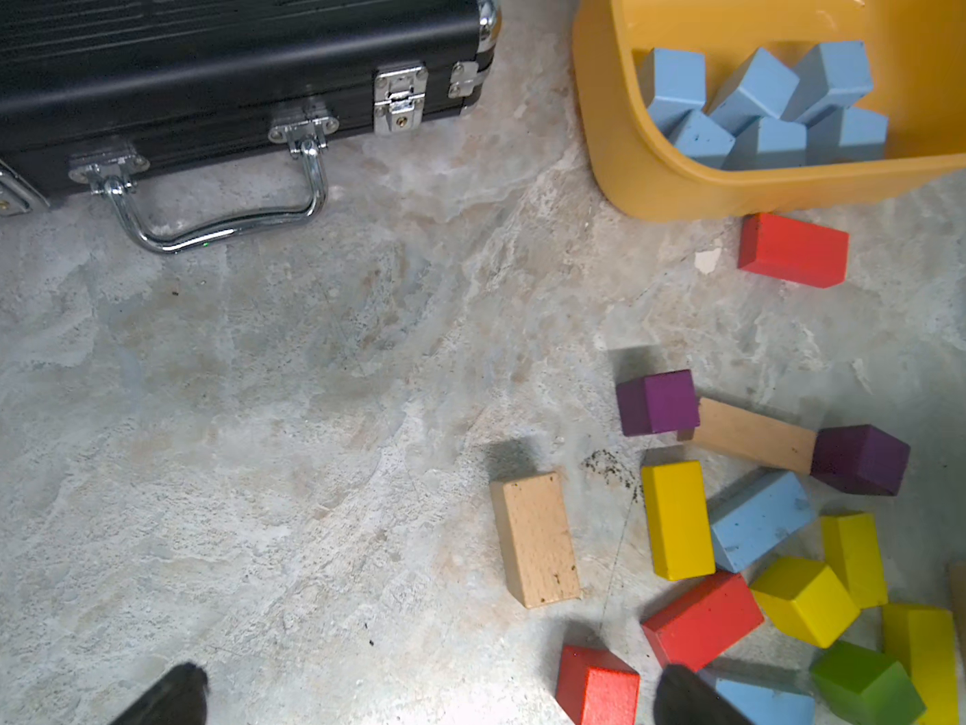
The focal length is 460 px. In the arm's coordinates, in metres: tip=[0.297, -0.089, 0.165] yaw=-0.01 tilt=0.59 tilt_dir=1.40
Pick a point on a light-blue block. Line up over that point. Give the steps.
Light-blue block: pixel (768, 512)
Where the gripper would land: (398, 552)
Offset right in the image ≈ 0.211 m
Offset up in the image ≈ 0.019 m
Image right, in the arm's axes = (cos(yaw), sin(yaw)) = (cos(-0.01), sin(-0.01)) = (1.000, -0.010)
Image up, in the arm's axes = (-sin(yaw), cos(yaw)) = (0.010, 1.000)
Move = offset right * image right + offset up * image up = 0.211 * (1.000, -0.010) + 0.019 * (0.010, 1.000) = (0.211, 0.017) m
Goal = tip + move = (0.297, -0.089) + (0.211, 0.017) = (0.508, -0.072) m
Distance to move = sqrt(0.211^2 + 0.017^2) = 0.212 m
Already lined up (within 0.02 m)? 0.212 >= 0.02, so no
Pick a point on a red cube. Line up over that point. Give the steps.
Red cube: pixel (599, 683)
Where the gripper would land: (398, 552)
Offset right in the image ≈ 0.099 m
Offset up in the image ≈ -0.057 m
Image right, in the arm's axes = (cos(yaw), sin(yaw)) = (cos(-0.01), sin(-0.01)) = (1.000, -0.010)
Image up, in the arm's axes = (-sin(yaw), cos(yaw)) = (0.010, 1.000)
Move = offset right * image right + offset up * image up = 0.099 * (1.000, -0.010) + (-0.057) * (0.010, 1.000) = (0.098, -0.058) m
Goal = tip + move = (0.297, -0.089) + (0.098, -0.058) = (0.395, -0.147) m
Distance to move = sqrt(0.098^2 + (-0.058)^2) = 0.114 m
Already lined up (within 0.02 m)? 0.114 >= 0.02, so no
